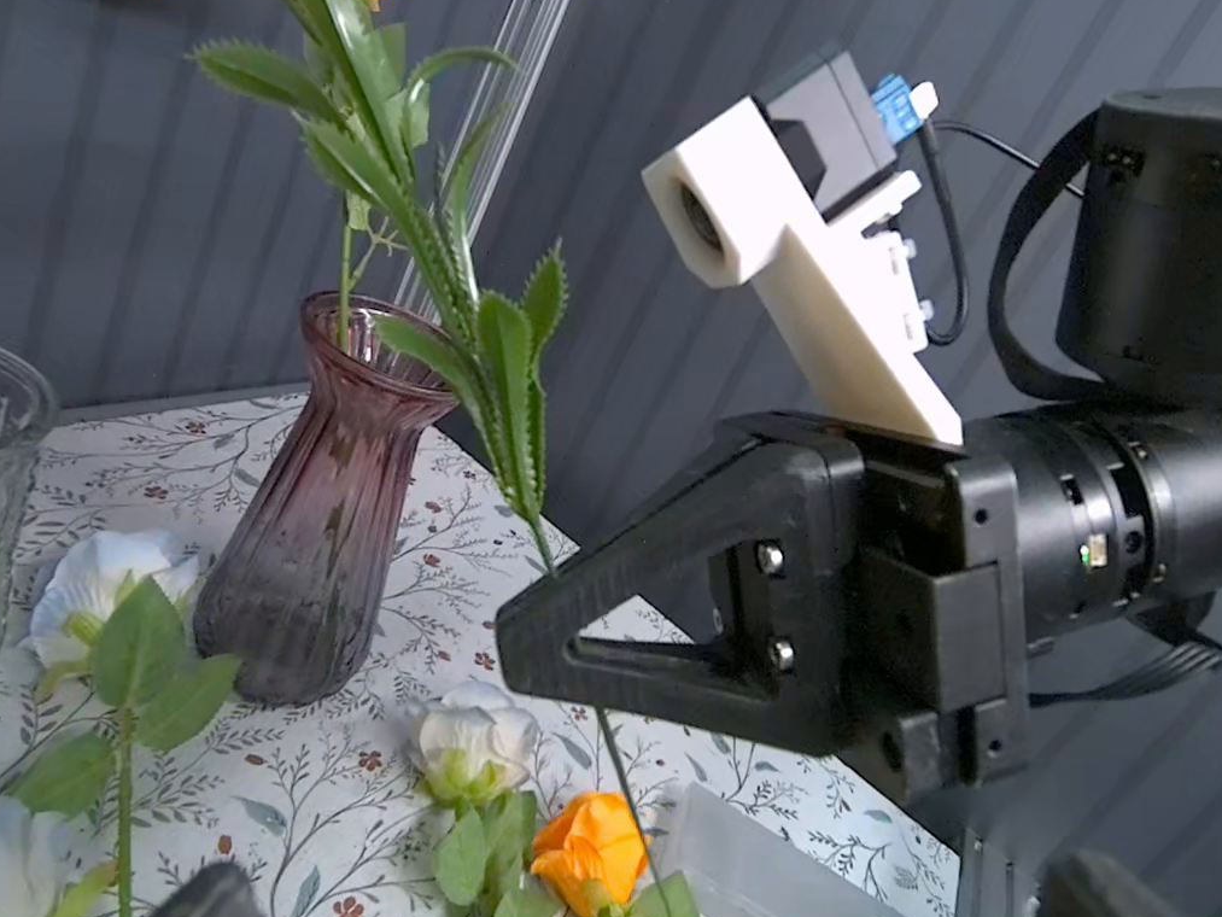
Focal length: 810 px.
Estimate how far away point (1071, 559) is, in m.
0.186
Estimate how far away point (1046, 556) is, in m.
0.183
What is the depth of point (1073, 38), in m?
0.601
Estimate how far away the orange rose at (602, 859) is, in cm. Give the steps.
Physical size ≈ 5.5 cm
Endpoints: (558, 815), (633, 890)
Size in pixels = sqrt((633 - 558)^2 + (890 - 815)^2) = 106 px
Depth = focal length * physical size / size in pixels = 810 * 5.5 / 106 = 42.0 cm
